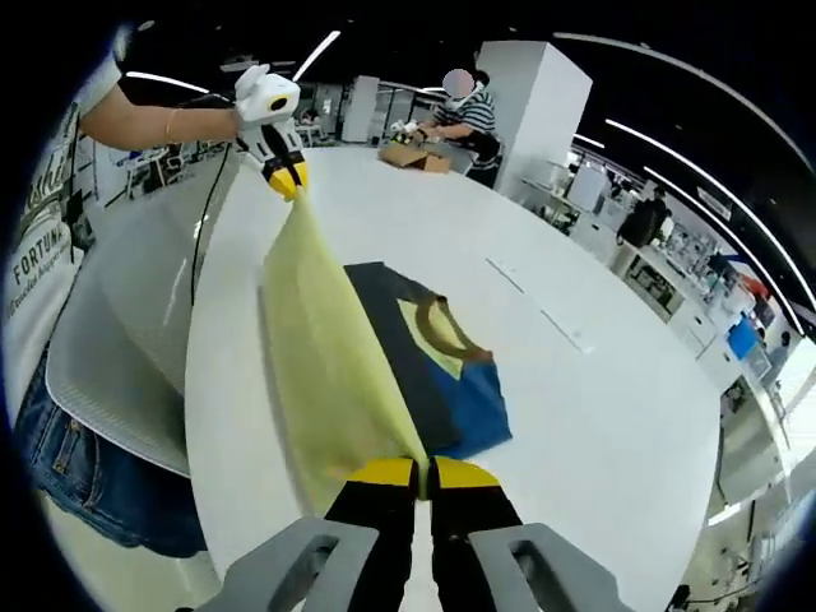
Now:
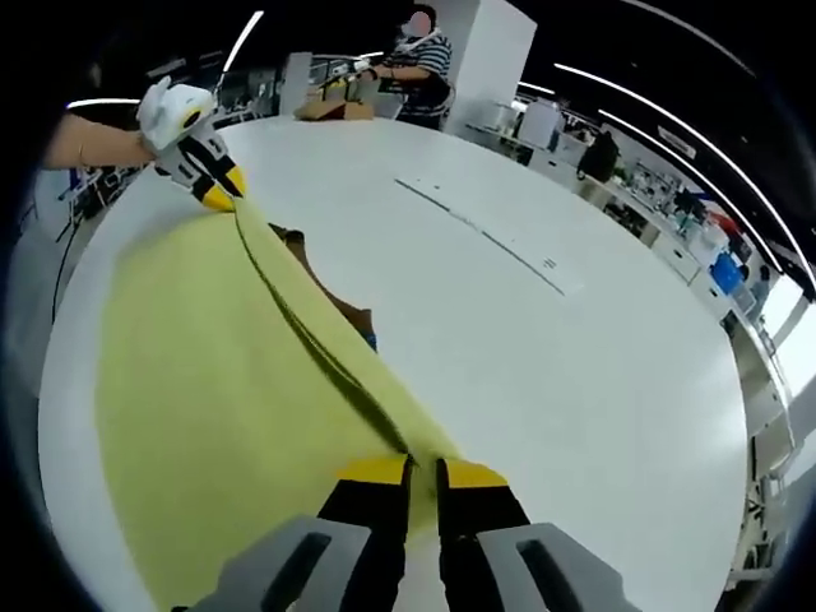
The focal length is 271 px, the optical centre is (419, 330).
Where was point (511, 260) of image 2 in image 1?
[557, 330]
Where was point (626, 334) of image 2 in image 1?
[618, 381]
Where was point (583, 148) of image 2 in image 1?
[624, 215]
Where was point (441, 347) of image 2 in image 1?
[523, 372]
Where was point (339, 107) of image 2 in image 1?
[422, 159]
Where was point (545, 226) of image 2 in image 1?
[580, 305]
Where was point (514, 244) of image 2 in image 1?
[559, 319]
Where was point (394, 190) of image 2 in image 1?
[489, 269]
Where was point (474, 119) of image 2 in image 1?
[529, 175]
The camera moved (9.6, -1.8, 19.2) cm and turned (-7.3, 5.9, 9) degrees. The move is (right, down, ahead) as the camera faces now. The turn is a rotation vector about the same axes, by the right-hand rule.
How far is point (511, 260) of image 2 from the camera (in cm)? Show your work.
In image 1: (557, 330)
Lens distortion: too large to triangulate
Depth by eye ≈ 26.4 cm
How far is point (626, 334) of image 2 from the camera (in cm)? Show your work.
In image 1: (618, 381)
Lens distortion: too large to triangulate
Depth by eye ≈ 22.8 cm
